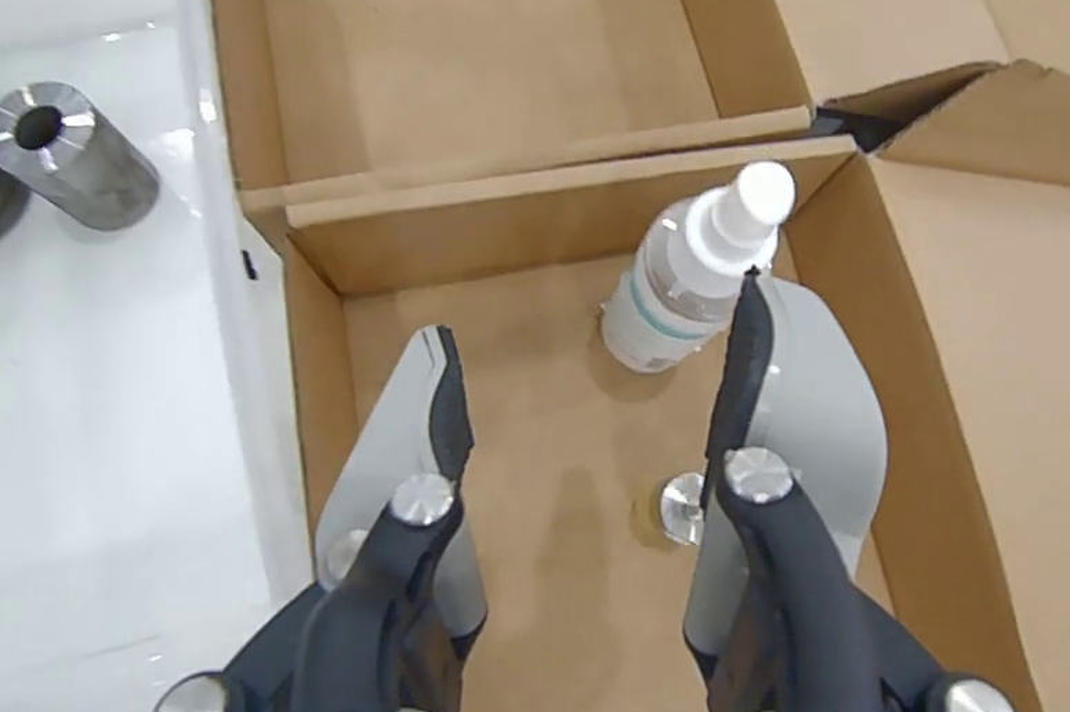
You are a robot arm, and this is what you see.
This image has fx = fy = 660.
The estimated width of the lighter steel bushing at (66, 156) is 3.7 cm.
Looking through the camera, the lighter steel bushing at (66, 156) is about 22.7 cm away.
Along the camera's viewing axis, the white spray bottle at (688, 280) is 19.1 cm out.
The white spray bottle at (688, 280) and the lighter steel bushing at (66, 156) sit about 22.4 cm from each other.
